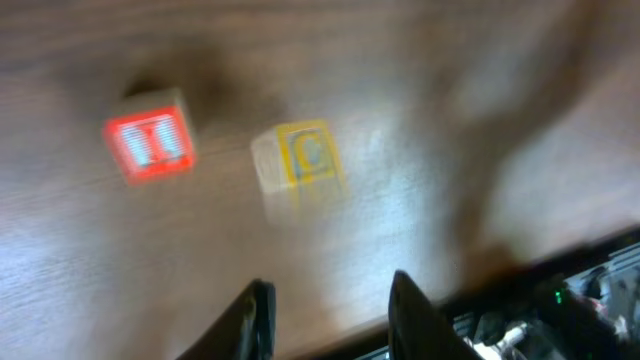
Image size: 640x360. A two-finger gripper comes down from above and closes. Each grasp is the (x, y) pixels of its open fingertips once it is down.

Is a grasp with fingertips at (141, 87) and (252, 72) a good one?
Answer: No

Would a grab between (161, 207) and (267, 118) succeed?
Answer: No

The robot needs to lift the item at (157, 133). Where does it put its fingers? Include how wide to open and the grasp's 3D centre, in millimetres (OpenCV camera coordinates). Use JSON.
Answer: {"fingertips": [[102, 135], [212, 115]], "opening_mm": 53, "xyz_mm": [-82, -28, 164]}

